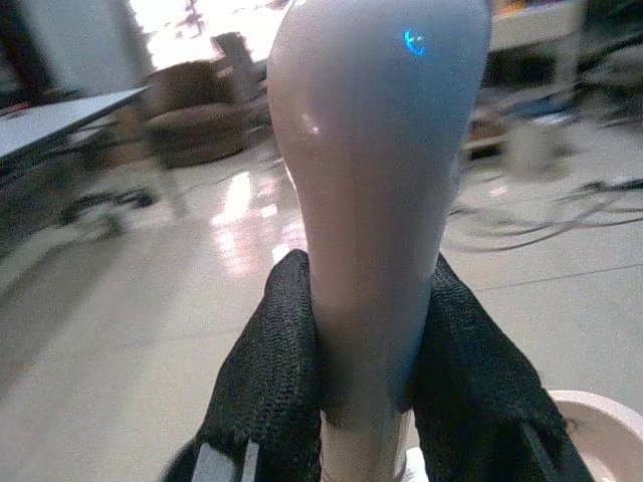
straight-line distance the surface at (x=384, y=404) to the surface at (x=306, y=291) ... 25mm.
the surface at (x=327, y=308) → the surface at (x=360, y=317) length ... 5mm.
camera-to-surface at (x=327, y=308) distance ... 64mm.
